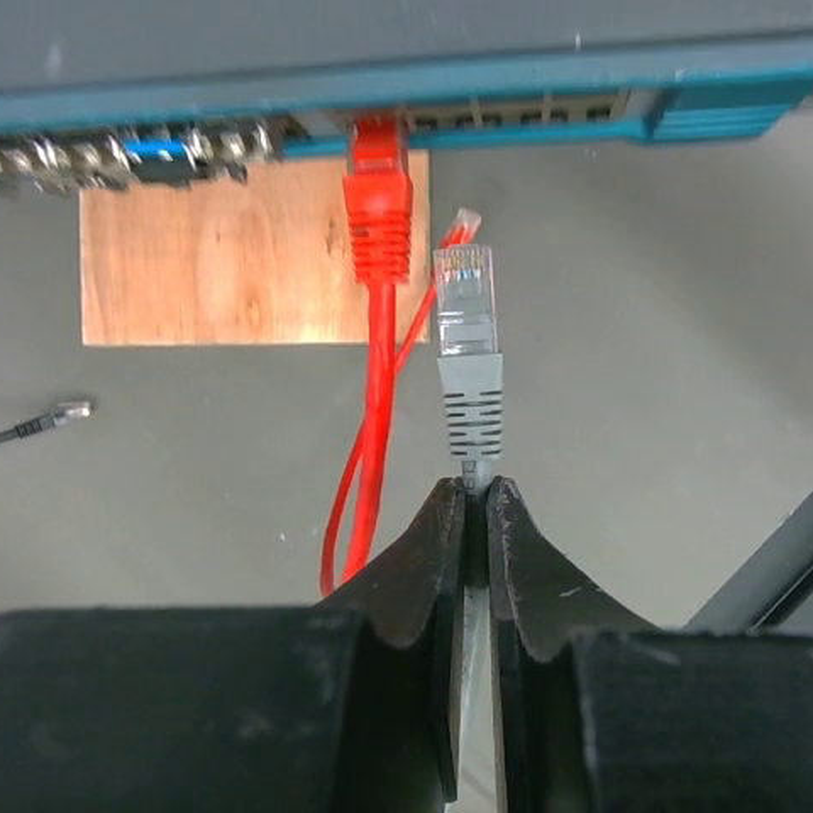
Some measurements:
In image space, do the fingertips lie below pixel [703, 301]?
yes
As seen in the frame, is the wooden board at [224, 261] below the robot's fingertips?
no
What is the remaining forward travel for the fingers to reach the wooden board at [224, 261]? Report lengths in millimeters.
around 251 mm
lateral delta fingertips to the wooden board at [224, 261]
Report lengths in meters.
0.158 m to the left
